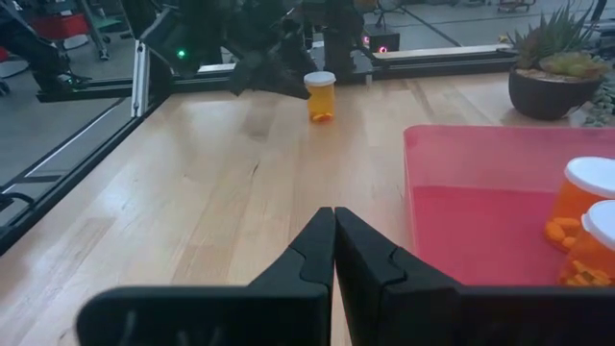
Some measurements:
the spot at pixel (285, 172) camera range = 36.9 cm
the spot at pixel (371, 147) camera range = 39.9 cm
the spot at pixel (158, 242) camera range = 29.2 cm
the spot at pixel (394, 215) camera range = 29.7 cm
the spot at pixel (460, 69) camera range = 57.5 cm
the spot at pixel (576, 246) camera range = 20.4 cm
